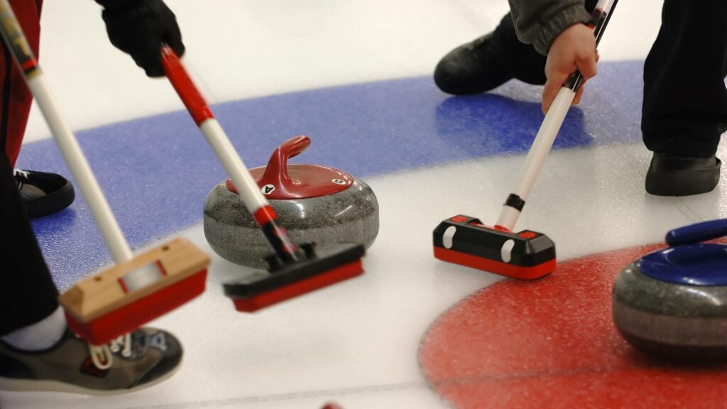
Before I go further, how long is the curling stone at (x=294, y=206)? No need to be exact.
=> 1 foot
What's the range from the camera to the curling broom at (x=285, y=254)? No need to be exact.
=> 6 feet
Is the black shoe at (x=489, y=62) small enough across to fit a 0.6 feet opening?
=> yep
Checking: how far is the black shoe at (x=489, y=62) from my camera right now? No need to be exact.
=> 11 feet
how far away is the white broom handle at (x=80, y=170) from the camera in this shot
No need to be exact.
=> 6 feet
